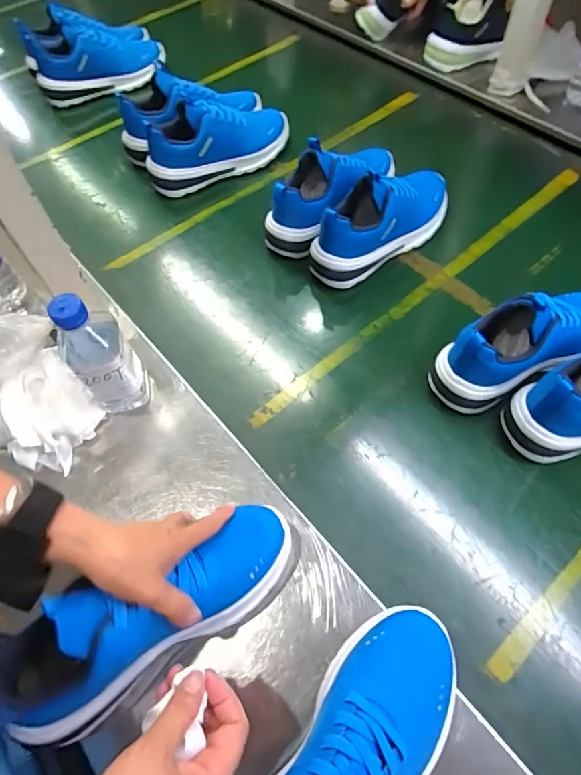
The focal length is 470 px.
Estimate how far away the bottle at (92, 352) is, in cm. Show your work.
Edges: (61, 293), (131, 410)
Real size parallel to the image plane ~ 14.6 cm
Apparent size = sqrt((131 - 61)**2 + (410 - 293)**2) = 136 px
Depth = focal length * real size / apparent size = 470 * 14.6 / 136 = 50.5 cm
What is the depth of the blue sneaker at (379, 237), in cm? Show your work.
Edges: (309, 262), (445, 179)
Real size parallel to the image plane ~ 22.4 cm
Apparent size = sqrt((445 - 309)**2 + (262 - 179)**2) = 159 px
Depth = focal length * real size / apparent size = 470 * 22.4 / 159 = 66.2 cm
